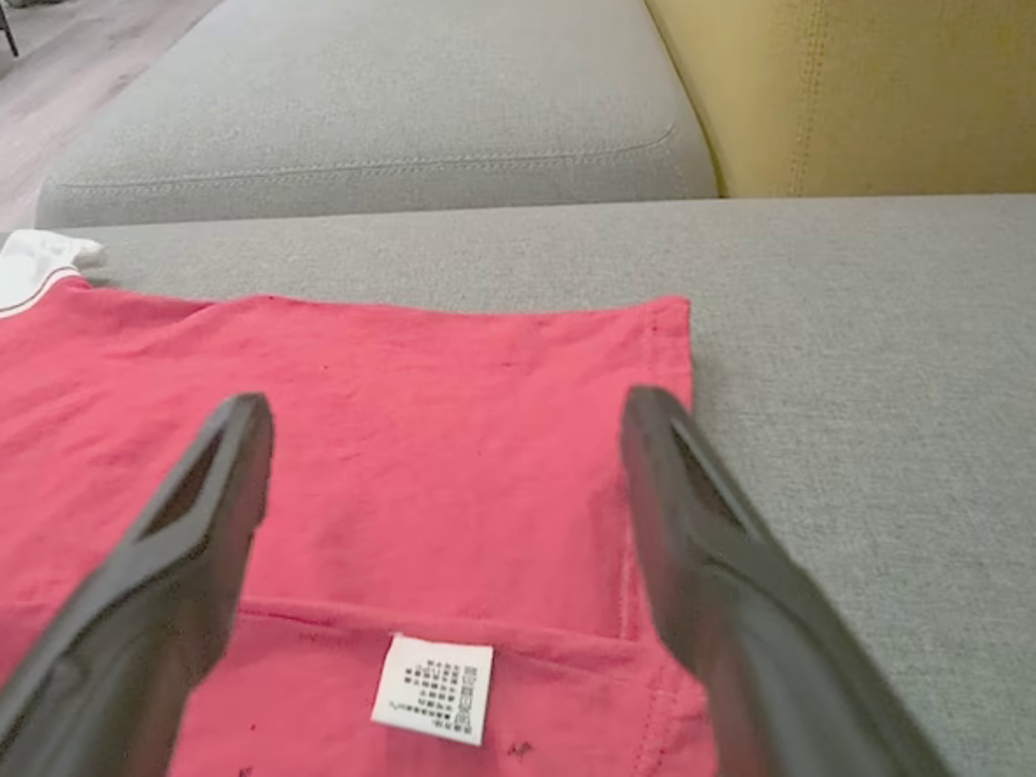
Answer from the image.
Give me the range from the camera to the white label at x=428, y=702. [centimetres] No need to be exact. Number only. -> 21
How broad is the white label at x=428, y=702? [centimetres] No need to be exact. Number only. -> 3
